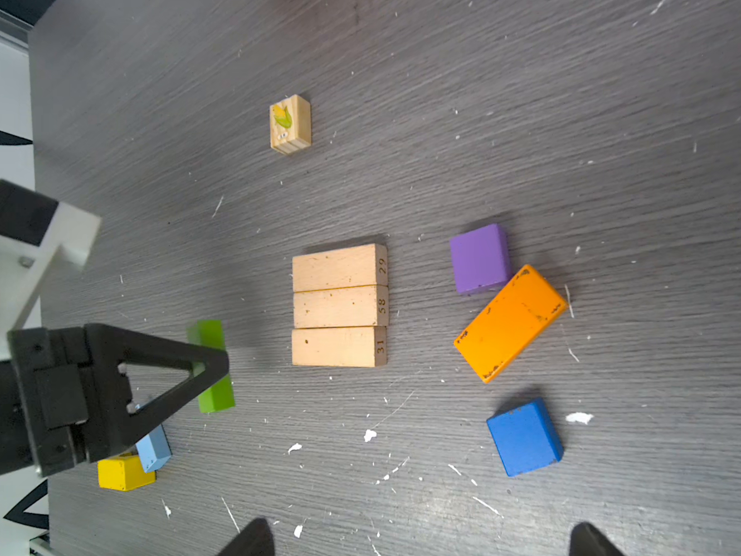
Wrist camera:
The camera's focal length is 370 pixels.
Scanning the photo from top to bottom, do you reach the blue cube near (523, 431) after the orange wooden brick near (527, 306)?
yes
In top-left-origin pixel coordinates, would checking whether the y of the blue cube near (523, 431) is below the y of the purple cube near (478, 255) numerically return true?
no
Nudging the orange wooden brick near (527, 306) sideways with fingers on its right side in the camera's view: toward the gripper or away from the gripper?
toward the gripper
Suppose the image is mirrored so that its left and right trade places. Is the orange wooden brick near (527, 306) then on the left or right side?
left
